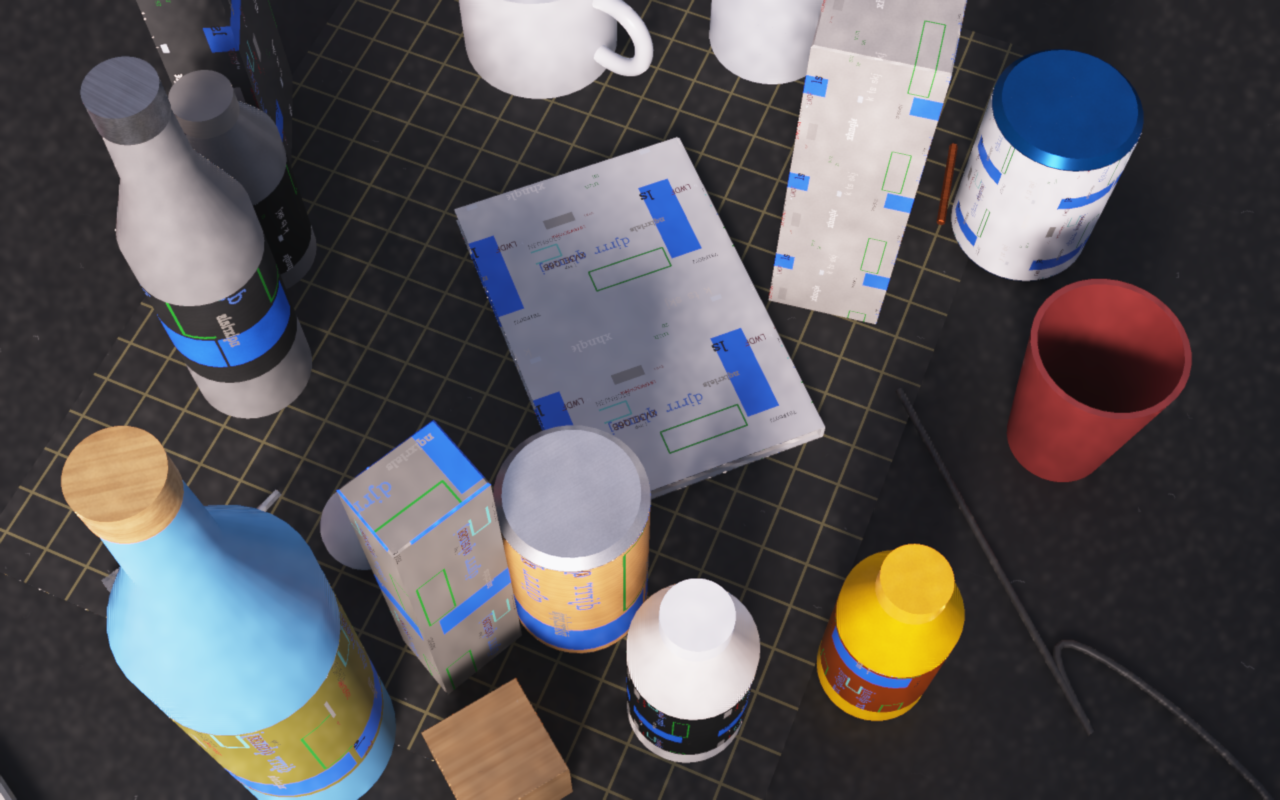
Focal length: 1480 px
When you look at this picture and think about how far things are from the camera, which would you say is nearer, the surface at column 512, row 17 or the box @ column 861, row 149?
box @ column 861, row 149
Determine whether the book @ column 639, row 316 is positioned at a distance of less than 40 cm from the camera. Answer yes or no.
No
does the surface at column 567, row 92 sit further than 100 cm away from the lens
Answer yes or no.
No
The surface at column 440, row 438 nearer to the lens than the surface at column 159, row 69? Answer yes or no.
Yes
How far off is the surface at column 1038, row 243 from whoever took this picture? I need it in cm. Number only.
76.6
How far back from the lens is the surface at column 206, row 81? I need it in cm. Number only.
69.3
Let me know the depth of the surface at column 228, row 369. I need it in cm. Number only.
71.6
